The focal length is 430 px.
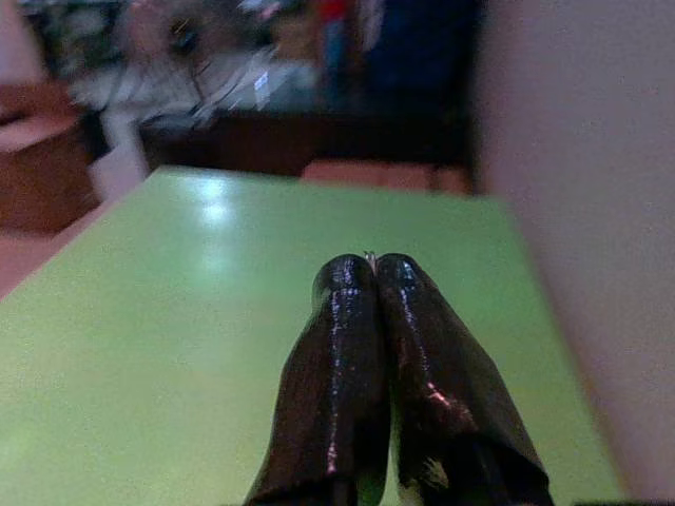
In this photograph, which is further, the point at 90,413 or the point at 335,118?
the point at 335,118

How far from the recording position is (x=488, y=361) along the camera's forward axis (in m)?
0.065

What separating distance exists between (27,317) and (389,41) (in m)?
0.833

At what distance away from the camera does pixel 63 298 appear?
350mm

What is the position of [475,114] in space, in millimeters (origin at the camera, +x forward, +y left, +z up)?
(775, -247, 244)

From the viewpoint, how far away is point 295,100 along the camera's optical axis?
88.8 centimetres

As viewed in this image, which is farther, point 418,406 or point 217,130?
point 217,130

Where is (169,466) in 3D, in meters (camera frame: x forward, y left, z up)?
(0.233, 0.093, -0.119)

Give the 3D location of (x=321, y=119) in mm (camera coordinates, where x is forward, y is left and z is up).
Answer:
(813, 35, 246)

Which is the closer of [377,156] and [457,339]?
[457,339]

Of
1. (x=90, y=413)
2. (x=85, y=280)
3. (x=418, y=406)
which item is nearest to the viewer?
(x=418, y=406)

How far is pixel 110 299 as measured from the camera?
35.0 cm

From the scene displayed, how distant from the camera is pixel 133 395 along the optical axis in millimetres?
272

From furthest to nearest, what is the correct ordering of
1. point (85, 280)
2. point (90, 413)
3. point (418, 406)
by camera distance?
point (85, 280) > point (90, 413) > point (418, 406)

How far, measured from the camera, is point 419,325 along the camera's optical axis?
0.217 feet

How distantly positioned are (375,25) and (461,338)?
0.964 metres

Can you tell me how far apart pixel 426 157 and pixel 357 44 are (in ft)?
1.432

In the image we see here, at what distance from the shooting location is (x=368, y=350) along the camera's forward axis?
0.064m

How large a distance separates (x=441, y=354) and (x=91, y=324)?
1.108ft

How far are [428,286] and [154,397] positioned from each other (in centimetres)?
25.0

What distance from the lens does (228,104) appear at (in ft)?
2.850

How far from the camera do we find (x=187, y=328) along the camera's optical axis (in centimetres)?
32.3

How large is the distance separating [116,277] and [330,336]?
36.6 centimetres
